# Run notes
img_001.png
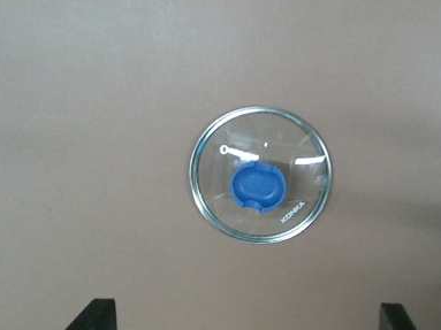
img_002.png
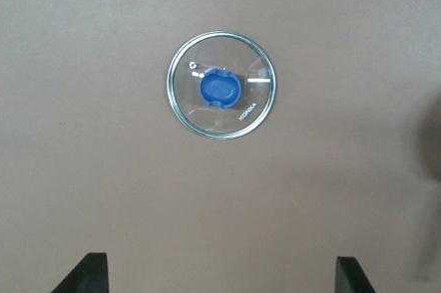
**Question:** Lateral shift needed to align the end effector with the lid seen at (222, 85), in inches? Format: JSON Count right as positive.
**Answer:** {"right_in": -1.0}

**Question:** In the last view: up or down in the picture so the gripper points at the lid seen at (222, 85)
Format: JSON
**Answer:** {"value": "up"}

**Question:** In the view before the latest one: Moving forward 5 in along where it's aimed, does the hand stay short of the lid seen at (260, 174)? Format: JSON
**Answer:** {"value": true}

